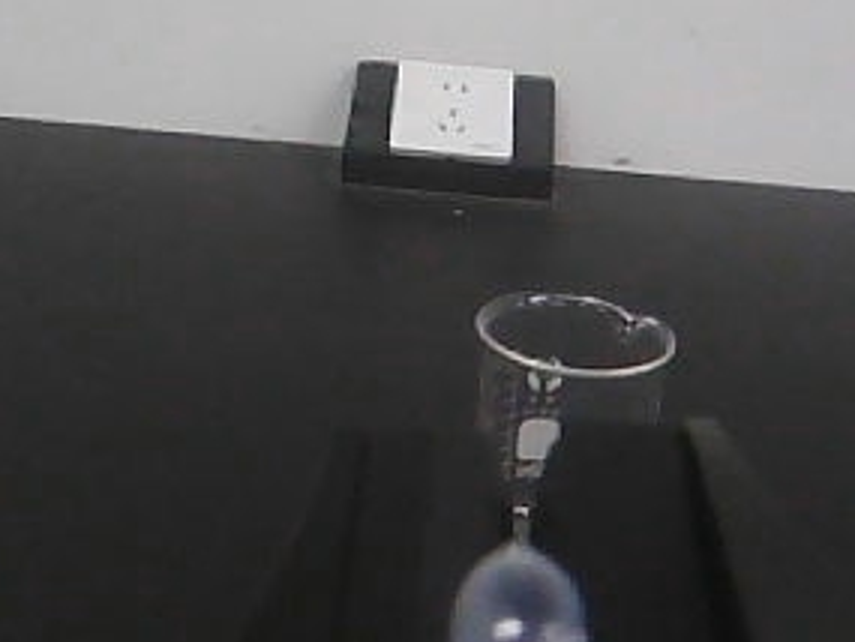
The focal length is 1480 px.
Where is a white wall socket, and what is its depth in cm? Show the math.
Position in the image: (451, 109)
Edges: (391, 106), (511, 115)
Size in pixels = sqrt((511 - 391)**2 + (115 - 106)**2) = 120 px
True size ~ 8.3 cm
Depth = focal length * true size / size in pixels = 1480 * 8.3 / 120 = 102.4 cm
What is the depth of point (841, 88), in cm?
107.5
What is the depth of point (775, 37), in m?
1.064
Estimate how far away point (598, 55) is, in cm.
106.6
